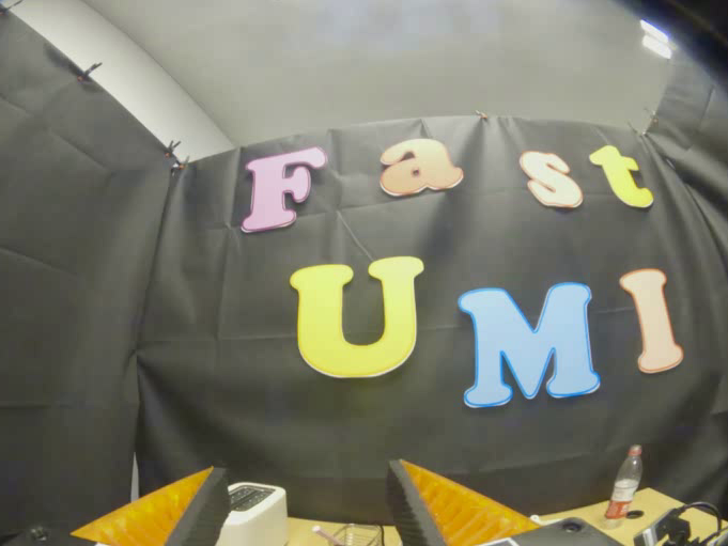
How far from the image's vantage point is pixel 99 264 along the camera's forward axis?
0.795 m

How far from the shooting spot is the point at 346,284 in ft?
3.061

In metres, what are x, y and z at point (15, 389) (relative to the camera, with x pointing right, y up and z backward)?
(-0.755, -0.262, -0.410)

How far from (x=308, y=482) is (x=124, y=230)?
1056mm

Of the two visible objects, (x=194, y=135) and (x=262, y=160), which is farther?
(x=194, y=135)

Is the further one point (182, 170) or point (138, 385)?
point (182, 170)

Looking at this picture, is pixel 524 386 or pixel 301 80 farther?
pixel 301 80

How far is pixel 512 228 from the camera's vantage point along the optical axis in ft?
3.075

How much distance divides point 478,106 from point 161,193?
222.0cm

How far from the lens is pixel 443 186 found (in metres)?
1.033

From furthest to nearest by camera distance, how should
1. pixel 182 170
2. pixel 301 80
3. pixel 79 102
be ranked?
pixel 301 80, pixel 182 170, pixel 79 102

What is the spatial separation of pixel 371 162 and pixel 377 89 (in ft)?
5.089

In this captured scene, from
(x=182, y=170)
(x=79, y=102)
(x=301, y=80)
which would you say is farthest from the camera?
(x=301, y=80)

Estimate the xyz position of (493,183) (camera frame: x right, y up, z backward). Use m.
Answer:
(0.417, 0.330, -1.008)

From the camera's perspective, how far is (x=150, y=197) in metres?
1.101

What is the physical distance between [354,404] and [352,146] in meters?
0.973

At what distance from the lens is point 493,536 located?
7.3 centimetres

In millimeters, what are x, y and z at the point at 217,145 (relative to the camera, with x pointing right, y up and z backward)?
(-1142, 1245, -2485)

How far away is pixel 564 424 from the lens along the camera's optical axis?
68.5 cm

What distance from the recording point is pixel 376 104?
2.320 m

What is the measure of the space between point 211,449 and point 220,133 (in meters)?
2.838

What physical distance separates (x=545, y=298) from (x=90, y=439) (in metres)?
1.282

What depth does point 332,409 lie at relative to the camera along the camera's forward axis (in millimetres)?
792
